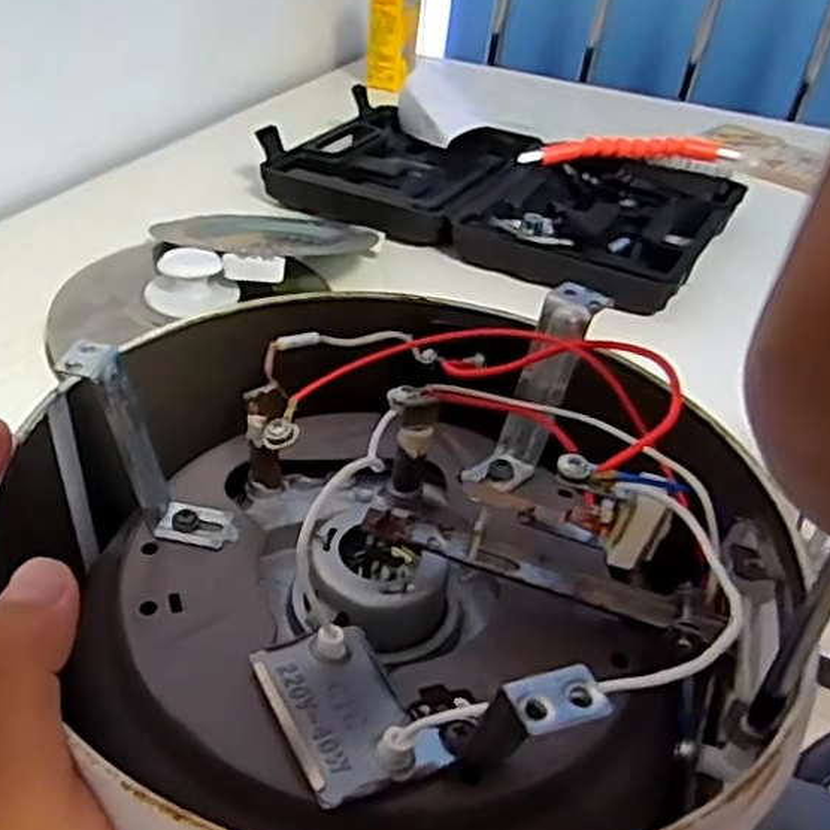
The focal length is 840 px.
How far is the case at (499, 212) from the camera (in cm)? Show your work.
Opposite edges: (255, 138), (703, 253)
Actual size ≈ 37.3 cm
Size in the image = √((703 - 255)² + (253 - 138)²) = 463 px
Distance = focal length × actual size / size in the image = 840 × 37.3 / 463 = 67.7 cm
